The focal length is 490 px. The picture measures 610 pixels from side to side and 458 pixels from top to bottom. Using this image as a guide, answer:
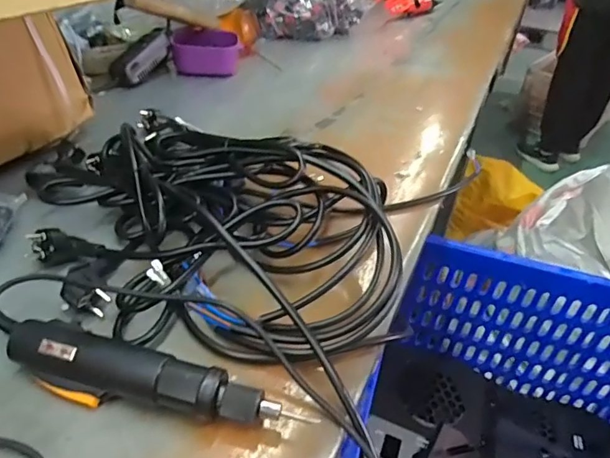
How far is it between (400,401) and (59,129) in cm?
58.8

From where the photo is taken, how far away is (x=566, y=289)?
0.69 meters

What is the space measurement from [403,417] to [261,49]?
0.85 metres

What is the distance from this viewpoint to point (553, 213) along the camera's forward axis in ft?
3.73

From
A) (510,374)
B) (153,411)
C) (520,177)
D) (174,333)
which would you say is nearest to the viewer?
(153,411)

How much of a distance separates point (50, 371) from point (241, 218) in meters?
0.21

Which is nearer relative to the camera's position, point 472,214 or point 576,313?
point 576,313

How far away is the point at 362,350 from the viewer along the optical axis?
17.20 inches

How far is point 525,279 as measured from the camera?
70.4cm

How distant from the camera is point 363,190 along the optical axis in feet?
1.67

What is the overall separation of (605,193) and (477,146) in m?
1.46

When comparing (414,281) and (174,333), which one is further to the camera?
(414,281)

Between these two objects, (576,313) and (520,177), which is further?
(520,177)

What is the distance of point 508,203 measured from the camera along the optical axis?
70.34 inches

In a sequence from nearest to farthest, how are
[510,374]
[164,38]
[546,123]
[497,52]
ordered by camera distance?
1. [510,374]
2. [164,38]
3. [497,52]
4. [546,123]

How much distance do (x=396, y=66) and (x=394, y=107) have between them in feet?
0.75

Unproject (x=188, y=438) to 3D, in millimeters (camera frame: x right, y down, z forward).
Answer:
(-87, 157, 366)

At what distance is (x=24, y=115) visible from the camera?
0.61m

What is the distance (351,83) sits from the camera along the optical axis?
3.180 feet

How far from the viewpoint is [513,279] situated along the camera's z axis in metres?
0.71

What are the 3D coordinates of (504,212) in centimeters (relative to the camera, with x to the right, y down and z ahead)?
(73.1, -6.0, 179.1)

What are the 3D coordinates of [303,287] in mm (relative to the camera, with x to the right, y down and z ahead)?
(-2, 61, 510)

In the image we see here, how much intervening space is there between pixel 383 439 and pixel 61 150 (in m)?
0.56
